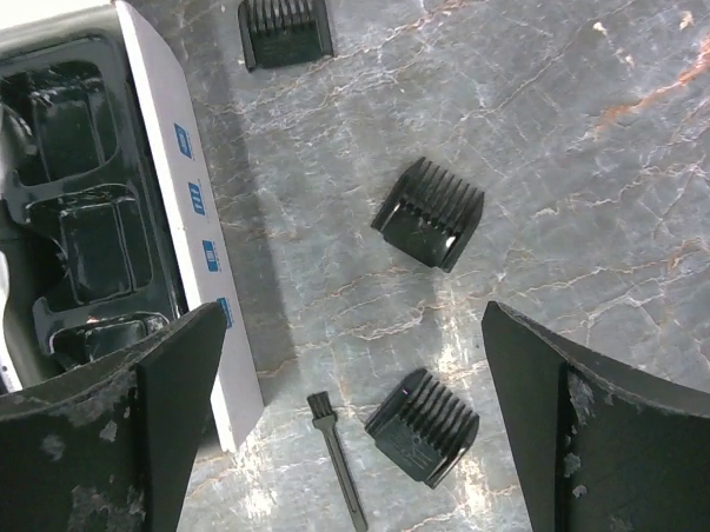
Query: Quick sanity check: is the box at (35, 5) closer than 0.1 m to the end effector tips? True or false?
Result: False.
